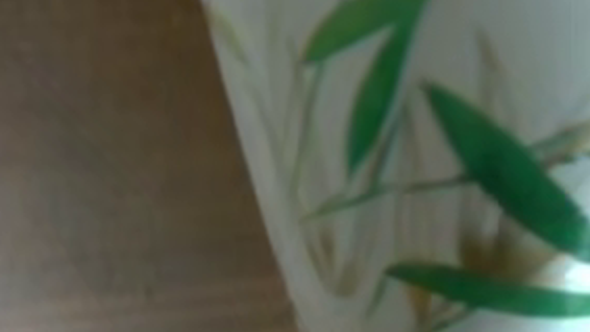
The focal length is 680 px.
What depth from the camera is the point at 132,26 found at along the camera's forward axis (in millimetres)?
143

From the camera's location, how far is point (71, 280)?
17.6 centimetres

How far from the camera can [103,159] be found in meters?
0.159

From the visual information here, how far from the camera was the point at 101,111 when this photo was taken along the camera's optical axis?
153mm

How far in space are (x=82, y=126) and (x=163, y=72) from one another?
0.022m

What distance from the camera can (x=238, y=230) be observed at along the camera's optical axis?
0.168 meters

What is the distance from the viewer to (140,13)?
14.2 centimetres

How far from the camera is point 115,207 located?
165 millimetres

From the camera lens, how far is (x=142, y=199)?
0.164m

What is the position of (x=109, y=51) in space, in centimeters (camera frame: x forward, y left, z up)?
(14.6, 3.6, 2.3)

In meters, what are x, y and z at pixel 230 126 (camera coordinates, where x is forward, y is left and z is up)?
(0.154, 0.013, 0.009)

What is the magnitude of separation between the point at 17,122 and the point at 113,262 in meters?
0.040

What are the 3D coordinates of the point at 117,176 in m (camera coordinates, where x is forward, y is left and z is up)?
(0.161, 0.038, -0.002)

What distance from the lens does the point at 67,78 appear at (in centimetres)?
15.0
